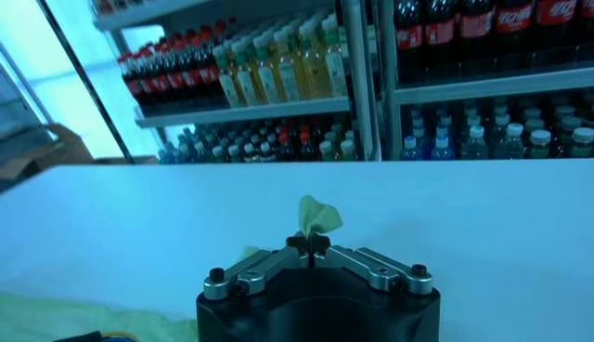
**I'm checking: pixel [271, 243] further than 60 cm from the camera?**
nope

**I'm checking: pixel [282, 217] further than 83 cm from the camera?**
nope

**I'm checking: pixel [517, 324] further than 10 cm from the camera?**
yep

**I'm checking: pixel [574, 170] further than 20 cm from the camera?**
yep

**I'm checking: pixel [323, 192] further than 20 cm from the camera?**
yep

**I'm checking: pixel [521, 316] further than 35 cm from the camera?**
nope

